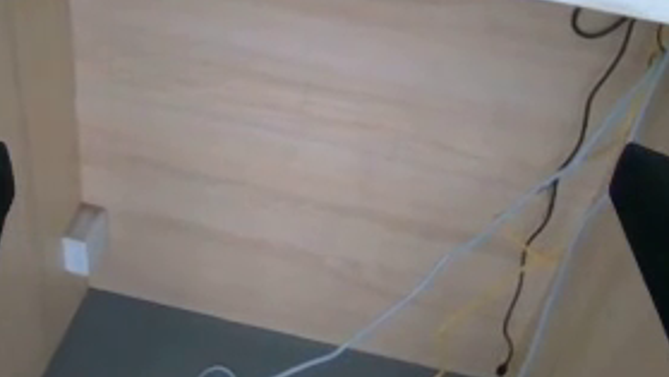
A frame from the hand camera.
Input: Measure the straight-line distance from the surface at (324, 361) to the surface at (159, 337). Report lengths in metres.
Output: 0.270 metres
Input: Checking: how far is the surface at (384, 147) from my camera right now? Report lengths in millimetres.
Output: 1035 millimetres
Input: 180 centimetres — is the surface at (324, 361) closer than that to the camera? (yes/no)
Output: yes
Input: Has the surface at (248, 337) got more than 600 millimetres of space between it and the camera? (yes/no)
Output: yes
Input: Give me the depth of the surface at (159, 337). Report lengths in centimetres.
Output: 124.9 centimetres
